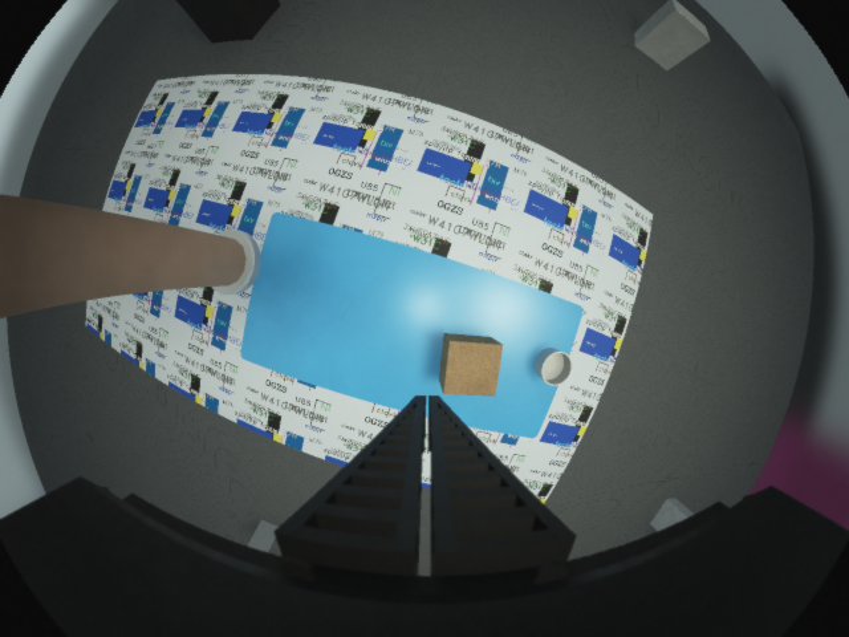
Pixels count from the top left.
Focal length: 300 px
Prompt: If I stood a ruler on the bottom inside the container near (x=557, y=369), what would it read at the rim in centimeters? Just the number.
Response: 2.0

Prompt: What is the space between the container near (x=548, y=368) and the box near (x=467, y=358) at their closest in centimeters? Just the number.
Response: 6.9

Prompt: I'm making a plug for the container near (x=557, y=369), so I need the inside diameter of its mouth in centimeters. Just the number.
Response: 4.4

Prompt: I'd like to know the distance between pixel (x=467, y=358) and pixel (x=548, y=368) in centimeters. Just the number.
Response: 14.0

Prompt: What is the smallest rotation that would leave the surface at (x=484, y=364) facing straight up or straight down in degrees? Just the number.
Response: 0

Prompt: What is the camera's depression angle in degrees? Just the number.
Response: 82

